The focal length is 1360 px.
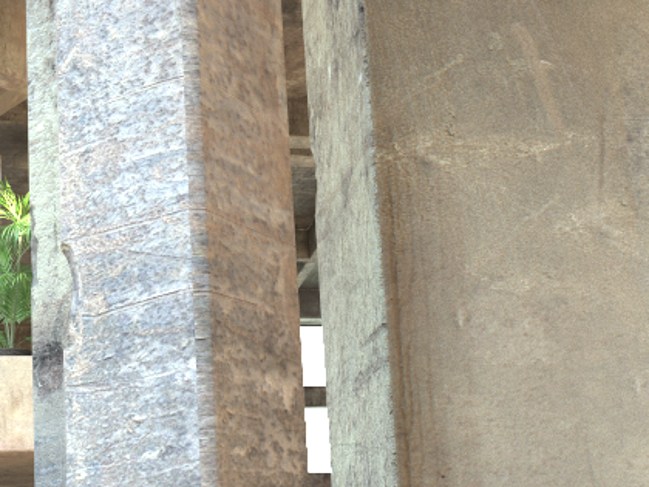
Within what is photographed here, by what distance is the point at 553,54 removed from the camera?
3.59 meters

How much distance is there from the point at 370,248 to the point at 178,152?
3.28 ft

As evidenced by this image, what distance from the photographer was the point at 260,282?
252 centimetres

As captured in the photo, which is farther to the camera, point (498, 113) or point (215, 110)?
point (498, 113)

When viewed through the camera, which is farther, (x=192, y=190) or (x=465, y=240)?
(x=465, y=240)

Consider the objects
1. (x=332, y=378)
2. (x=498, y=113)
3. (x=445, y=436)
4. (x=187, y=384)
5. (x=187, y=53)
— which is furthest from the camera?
(x=332, y=378)

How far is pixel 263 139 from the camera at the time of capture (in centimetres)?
264

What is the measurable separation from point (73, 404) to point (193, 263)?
34 cm

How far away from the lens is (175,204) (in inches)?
95.9

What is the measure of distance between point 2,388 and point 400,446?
7.50 metres

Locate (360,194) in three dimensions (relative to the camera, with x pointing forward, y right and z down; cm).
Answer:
(347, 9, -12)

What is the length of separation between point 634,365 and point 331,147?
1033 mm

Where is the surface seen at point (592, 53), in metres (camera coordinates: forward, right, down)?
(3.62, 0.71, -0.50)

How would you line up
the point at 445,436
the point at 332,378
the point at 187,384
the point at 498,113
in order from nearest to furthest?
the point at 187,384
the point at 445,436
the point at 498,113
the point at 332,378

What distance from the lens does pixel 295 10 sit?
660 inches

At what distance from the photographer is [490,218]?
134 inches

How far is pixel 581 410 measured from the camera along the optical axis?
3290mm

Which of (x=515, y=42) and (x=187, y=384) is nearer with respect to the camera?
(x=187, y=384)

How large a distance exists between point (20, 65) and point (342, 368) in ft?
22.0

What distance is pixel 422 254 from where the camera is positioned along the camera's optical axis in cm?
333

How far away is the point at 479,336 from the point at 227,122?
102 cm

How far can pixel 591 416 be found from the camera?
3291 mm

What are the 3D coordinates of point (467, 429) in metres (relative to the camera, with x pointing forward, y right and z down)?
(3.21, 0.34, 0.44)
